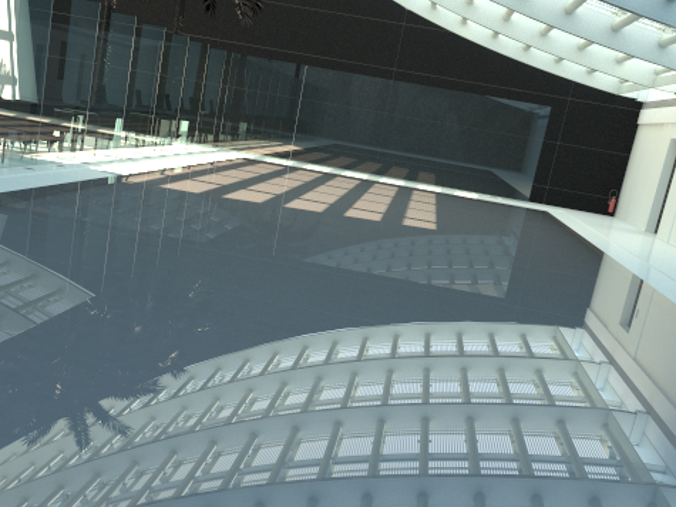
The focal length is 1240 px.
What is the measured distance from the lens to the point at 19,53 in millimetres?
19121

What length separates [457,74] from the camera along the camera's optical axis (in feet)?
130

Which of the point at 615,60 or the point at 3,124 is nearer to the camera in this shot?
the point at 3,124

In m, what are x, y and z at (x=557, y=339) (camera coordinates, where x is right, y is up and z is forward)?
(2.00, -0.80, 11.79)

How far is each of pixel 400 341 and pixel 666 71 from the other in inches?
892

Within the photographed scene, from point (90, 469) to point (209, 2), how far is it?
3560cm

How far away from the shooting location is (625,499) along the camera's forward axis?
6.44 meters

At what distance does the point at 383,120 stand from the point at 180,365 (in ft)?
102

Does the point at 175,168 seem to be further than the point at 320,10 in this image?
No

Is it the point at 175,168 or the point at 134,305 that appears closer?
the point at 134,305

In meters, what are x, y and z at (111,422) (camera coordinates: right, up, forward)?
(-1.11, -0.80, 6.07)

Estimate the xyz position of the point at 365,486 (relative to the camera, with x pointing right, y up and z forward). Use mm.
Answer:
(139, -1060, 5773)

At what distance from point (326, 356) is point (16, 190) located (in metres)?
8.89

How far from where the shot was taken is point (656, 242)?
29680 millimetres

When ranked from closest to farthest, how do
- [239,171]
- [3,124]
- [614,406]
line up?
1. [614,406]
2. [3,124]
3. [239,171]

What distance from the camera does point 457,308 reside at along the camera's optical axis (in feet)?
41.8

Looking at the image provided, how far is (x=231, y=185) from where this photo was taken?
2454 centimetres

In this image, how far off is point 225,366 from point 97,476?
2.77 metres

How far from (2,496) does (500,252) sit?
16.0 metres

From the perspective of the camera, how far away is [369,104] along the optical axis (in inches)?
1512

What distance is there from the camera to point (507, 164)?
38.3 m

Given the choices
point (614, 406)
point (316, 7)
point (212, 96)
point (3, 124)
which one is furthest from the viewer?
point (316, 7)

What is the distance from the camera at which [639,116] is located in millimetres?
39117
